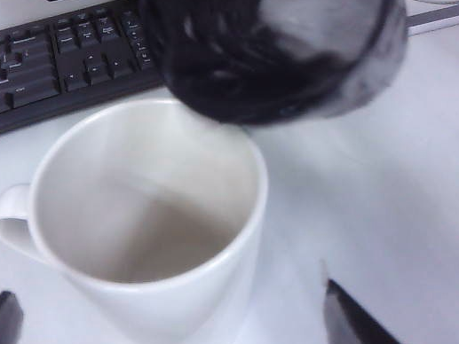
Still short of the white cup at (143, 203) after the jaws advance 6.6 centimetres straight ahead? Yes or no?
Yes
State the lateral offset of the white cup at (143, 203) with respect to the gripper tips.
2.6 centimetres to the left
